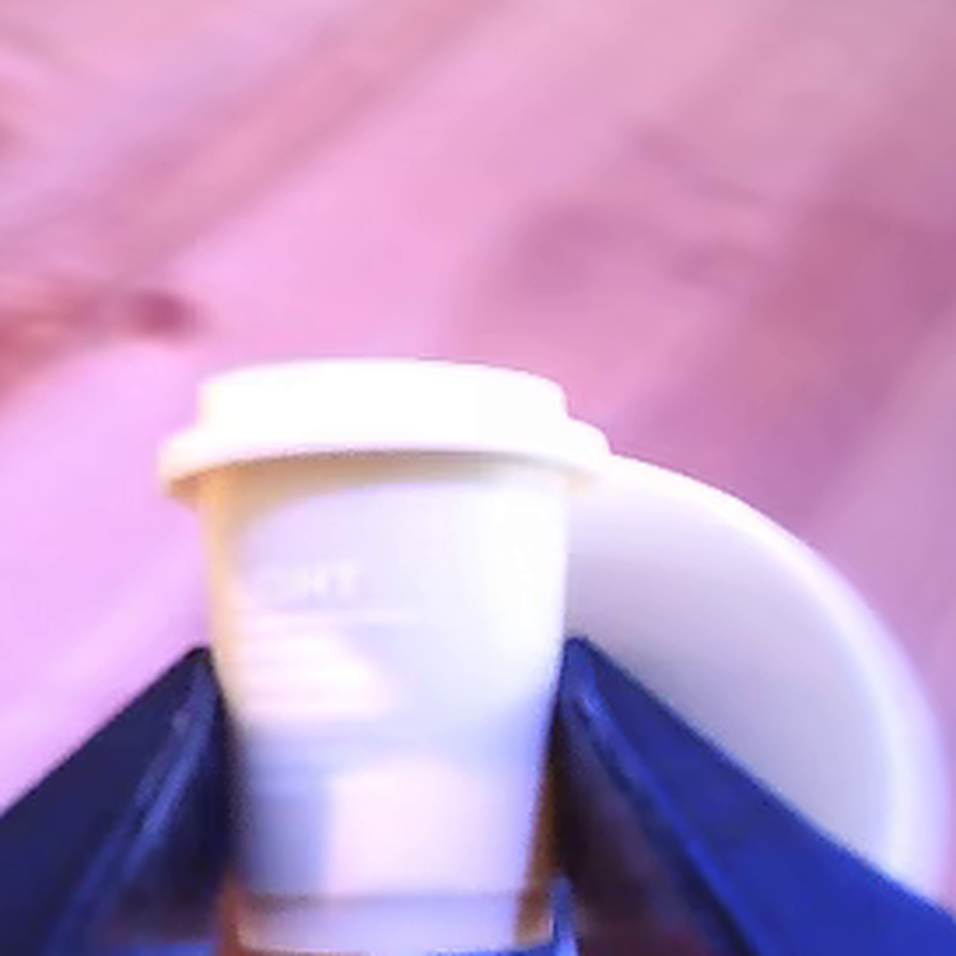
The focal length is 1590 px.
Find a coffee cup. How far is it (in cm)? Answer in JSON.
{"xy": [383, 502], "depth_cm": 11.8}
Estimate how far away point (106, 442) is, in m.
0.31
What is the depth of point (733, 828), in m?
0.10
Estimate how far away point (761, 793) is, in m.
0.10
